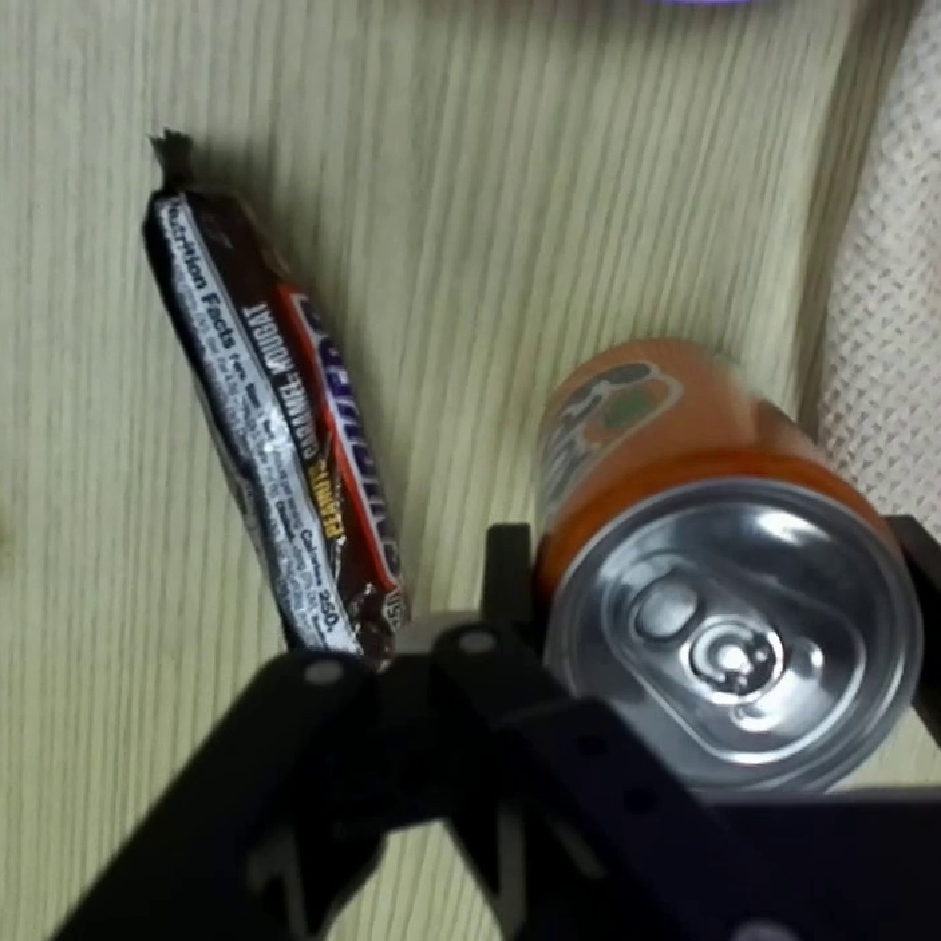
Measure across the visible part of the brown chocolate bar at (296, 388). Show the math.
Actual span ~ 3.3 cm
Edge pixels: (209, 420), (346, 370)
Span in pixels = sqrt((346 - 209)**2 + (420 - 370)**2) = 146 px
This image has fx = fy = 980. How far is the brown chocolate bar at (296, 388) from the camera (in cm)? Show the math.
Distance = focal length * actual span / span in pixels = 980 * 3.3 / 146 = 22.2 cm
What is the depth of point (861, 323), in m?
0.217
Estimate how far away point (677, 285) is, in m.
0.236
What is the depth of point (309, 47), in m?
0.221
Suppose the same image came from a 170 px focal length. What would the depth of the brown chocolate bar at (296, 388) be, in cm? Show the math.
Distance = focal length * actual span / span in pixels = 170 * 3.3 / 146 = 3.8 cm
